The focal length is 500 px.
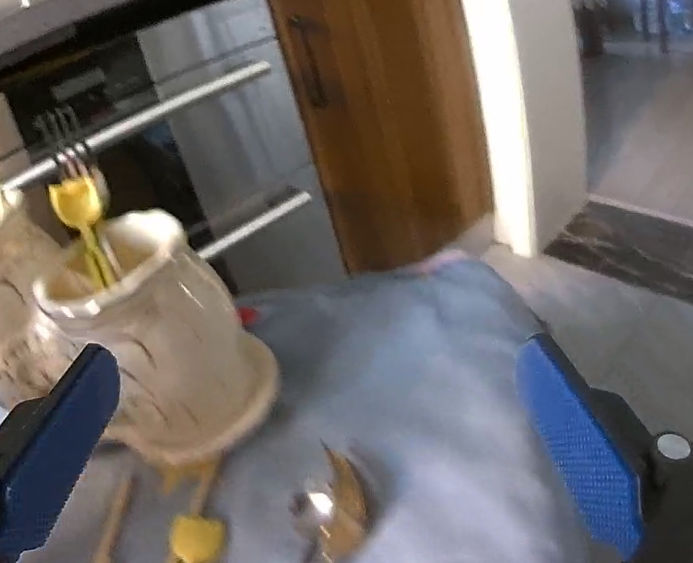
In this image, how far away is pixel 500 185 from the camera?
1.106 metres

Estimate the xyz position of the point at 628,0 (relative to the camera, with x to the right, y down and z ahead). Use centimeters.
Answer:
(186.0, -171.3, 244.6)

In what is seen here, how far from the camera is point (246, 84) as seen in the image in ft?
2.195

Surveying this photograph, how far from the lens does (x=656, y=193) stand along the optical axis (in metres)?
1.188

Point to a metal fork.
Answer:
(70, 159)

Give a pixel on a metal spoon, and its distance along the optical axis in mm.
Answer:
(328, 522), 210 mm

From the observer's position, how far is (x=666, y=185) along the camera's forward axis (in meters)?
1.203

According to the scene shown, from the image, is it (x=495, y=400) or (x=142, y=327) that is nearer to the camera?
(x=142, y=327)

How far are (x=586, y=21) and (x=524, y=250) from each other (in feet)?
6.203

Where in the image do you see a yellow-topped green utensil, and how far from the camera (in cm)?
(82, 211), 23.5 cm

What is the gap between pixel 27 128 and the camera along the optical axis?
0.504 m

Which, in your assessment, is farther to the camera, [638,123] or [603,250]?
[638,123]

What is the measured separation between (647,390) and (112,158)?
925mm

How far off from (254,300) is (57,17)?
43.2 cm

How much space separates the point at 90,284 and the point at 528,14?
37.86 inches

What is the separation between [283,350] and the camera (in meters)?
0.309

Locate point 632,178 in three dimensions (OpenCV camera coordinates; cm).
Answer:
(85.3, -27.3, 127.7)

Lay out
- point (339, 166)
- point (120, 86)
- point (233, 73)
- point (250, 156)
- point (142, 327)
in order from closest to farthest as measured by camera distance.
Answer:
1. point (142, 327)
2. point (120, 86)
3. point (233, 73)
4. point (250, 156)
5. point (339, 166)

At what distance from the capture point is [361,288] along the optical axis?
13.33 inches

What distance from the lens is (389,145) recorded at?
2.896 ft
